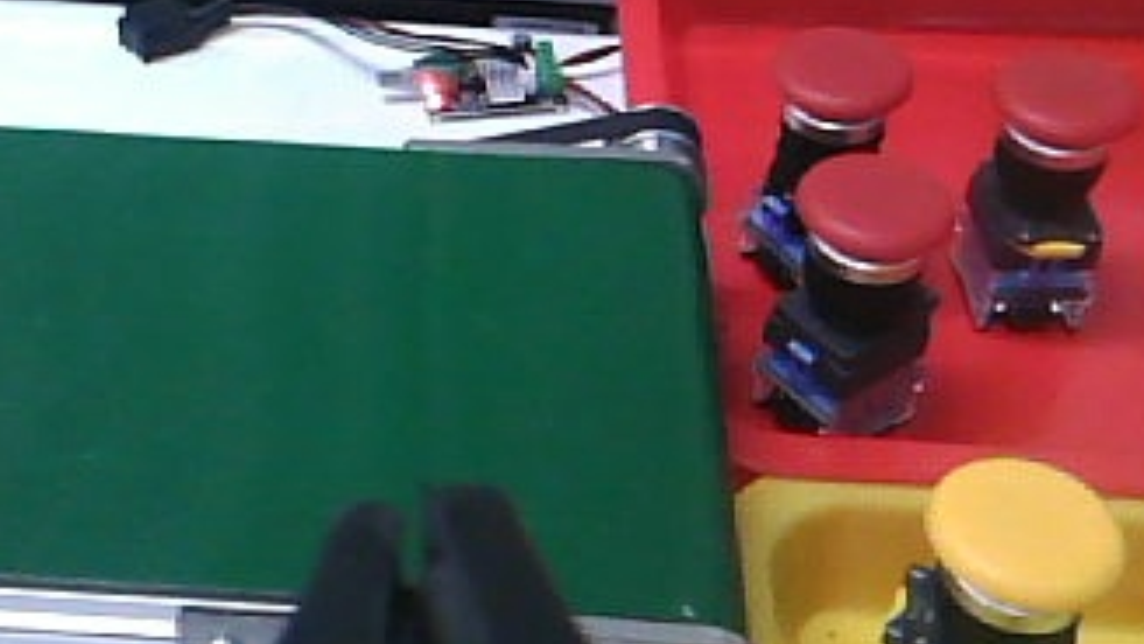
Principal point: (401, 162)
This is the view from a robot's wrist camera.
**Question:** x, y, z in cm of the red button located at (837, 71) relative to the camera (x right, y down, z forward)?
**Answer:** (11.8, -2.5, 46.5)

